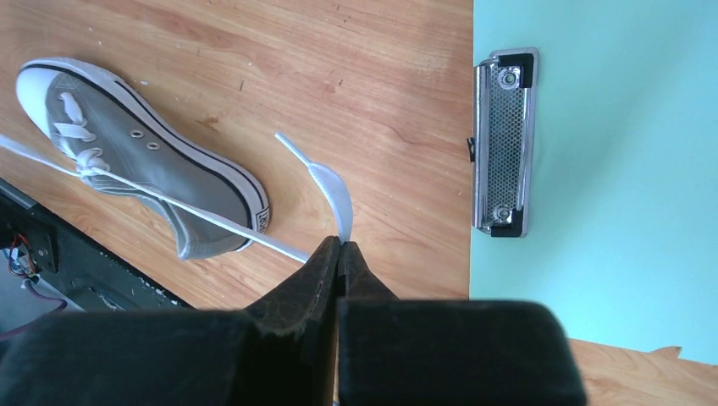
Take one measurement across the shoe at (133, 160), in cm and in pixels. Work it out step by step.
Actual span ~ 7.0 cm
Edge pixels: (108, 193), (164, 122)
Apparent span = sqrt((164 - 108)**2 + (193 - 122)**2) = 90 px
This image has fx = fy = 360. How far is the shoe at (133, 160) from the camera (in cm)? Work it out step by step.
Distance from the camera = focal length * actual span / apparent span = 360 * 7.0 / 90 = 28.0 cm
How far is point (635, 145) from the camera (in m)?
0.169
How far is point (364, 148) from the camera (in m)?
0.233
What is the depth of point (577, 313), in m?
0.204
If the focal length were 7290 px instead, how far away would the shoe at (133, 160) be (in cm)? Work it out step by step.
Distance from the camera = focal length * actual span / apparent span = 7290 * 7.0 / 90 = 567.0 cm
